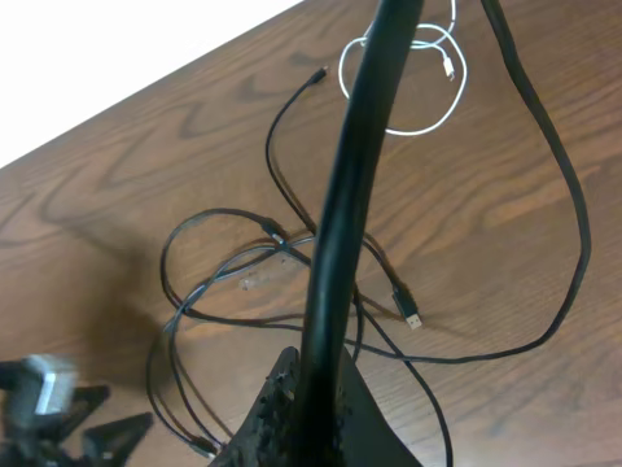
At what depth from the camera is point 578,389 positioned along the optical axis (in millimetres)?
381

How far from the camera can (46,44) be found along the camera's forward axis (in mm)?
456

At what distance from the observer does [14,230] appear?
1.937 feet

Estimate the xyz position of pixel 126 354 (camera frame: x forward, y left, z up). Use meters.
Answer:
(0.510, 0.225, -0.148)

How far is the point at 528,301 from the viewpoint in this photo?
404 millimetres

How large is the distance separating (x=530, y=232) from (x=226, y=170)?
1.133 ft

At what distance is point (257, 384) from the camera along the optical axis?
461 mm

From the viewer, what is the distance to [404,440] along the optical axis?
412 millimetres

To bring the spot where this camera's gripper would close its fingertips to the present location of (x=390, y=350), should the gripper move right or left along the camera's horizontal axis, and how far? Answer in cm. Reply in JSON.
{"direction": "right", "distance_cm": 8.2}

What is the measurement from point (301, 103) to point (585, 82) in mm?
301

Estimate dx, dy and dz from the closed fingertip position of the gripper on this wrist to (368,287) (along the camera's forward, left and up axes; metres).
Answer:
(0.352, -0.062, -0.022)

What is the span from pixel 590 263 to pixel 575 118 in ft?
0.480

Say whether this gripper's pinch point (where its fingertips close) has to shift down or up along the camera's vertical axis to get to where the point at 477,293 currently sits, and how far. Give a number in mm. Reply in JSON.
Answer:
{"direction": "down", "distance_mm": 25}

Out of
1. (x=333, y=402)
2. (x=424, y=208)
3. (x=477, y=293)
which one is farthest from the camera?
(x=424, y=208)

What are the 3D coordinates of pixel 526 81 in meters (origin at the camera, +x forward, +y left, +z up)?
(0.440, -0.226, 0.160)

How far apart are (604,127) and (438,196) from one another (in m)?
0.171

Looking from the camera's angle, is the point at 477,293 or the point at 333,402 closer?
the point at 333,402

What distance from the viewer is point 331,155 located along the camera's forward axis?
0.485 metres

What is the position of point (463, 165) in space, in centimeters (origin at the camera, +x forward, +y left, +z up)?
(44.3, -16.0, 7.2)

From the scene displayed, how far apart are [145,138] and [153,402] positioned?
0.335 meters

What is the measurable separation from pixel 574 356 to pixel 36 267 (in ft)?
2.125

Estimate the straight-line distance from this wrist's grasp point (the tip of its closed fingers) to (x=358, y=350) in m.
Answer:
0.355

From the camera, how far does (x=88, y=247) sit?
1.810 ft

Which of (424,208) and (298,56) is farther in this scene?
(298,56)

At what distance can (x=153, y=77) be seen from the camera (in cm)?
56.2

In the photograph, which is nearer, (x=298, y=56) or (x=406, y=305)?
(x=406, y=305)

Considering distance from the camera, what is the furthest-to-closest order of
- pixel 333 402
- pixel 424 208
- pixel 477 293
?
pixel 424 208 > pixel 477 293 > pixel 333 402
